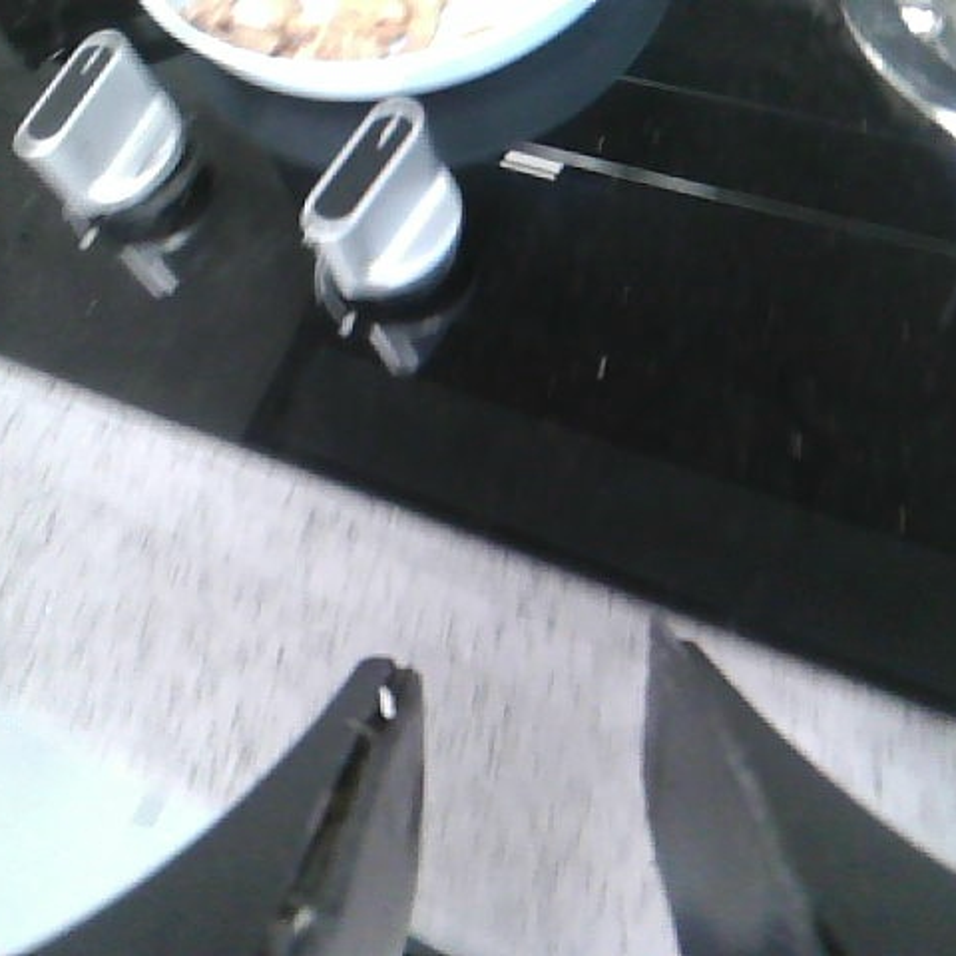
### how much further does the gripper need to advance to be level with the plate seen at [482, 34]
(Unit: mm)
218 millimeters

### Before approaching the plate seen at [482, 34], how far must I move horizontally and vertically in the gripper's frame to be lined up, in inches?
Left 0.5 inches, up 3.3 inches

